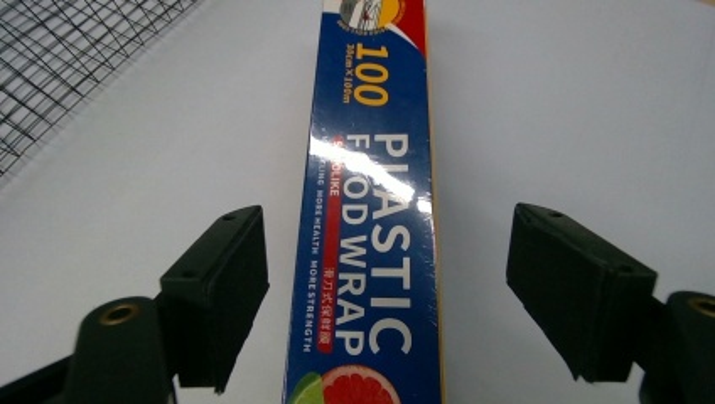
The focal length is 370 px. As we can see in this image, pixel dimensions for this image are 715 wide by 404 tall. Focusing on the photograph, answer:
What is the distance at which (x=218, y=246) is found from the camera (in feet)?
0.256

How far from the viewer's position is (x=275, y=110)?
22.7cm

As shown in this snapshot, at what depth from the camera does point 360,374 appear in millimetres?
117

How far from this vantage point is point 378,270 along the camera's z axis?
5.08 inches

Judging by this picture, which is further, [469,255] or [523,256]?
[469,255]

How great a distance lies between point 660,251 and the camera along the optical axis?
176mm

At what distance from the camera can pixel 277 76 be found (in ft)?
0.777

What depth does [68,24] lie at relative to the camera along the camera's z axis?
27.1cm

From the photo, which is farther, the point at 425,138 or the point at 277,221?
the point at 277,221

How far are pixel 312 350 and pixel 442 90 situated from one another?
17.0 centimetres

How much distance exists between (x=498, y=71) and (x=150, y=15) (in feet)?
0.817

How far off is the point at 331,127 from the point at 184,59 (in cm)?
15.8

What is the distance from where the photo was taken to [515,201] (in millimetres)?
192

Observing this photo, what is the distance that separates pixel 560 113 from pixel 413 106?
0.109m

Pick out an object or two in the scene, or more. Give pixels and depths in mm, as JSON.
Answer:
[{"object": "box", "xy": [371, 169], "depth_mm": 145}]

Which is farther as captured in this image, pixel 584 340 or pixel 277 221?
pixel 277 221

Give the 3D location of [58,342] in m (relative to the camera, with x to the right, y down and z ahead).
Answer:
(-0.151, 0.071, 0.184)

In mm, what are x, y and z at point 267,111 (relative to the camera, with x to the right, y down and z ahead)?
(-55, -57, 227)
